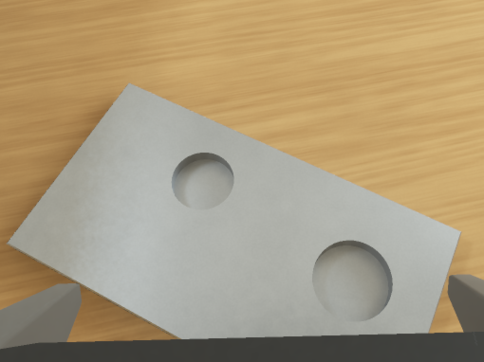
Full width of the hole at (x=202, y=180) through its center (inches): 1.0
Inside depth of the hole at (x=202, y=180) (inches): 0.3
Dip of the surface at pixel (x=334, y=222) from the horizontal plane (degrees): 0
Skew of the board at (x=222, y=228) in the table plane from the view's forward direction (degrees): 57
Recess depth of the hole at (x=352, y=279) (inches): 0.3
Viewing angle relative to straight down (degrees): 23
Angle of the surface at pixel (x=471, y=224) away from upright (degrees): 90
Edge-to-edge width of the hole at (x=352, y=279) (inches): 1.2
